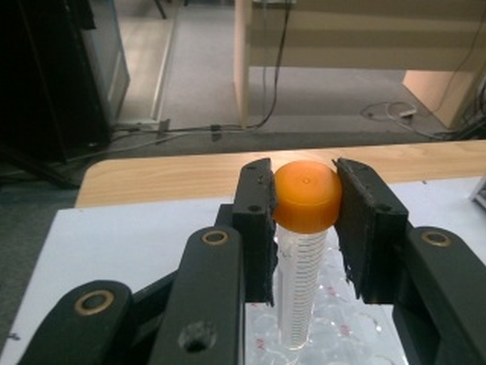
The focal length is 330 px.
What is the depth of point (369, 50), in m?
1.453
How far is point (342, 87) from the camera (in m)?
2.089
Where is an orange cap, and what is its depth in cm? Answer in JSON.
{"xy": [307, 181], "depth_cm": 9.6}
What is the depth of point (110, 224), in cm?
31.2
